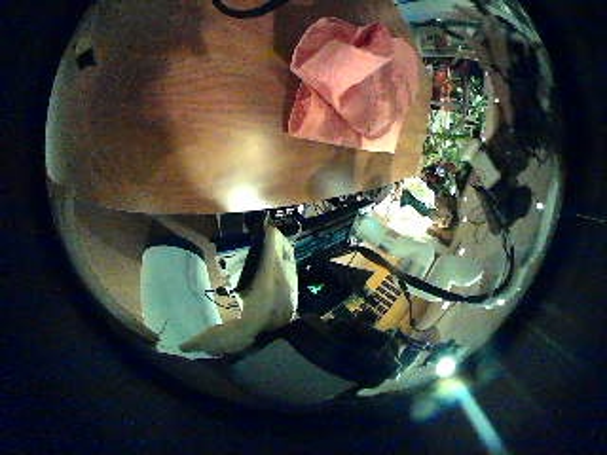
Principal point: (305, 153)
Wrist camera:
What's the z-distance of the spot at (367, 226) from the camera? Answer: Approximately 48.5 centimetres
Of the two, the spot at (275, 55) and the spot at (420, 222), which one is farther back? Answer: The spot at (420, 222)
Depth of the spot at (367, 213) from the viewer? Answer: Approximately 53.1 centimetres
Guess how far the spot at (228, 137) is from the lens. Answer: Approximately 14.2 centimetres
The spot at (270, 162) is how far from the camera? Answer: Approximately 17.9 centimetres
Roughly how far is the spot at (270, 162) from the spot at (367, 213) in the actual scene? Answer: Approximately 51.4 centimetres
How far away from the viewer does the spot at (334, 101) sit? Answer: Approximately 13.2 centimetres
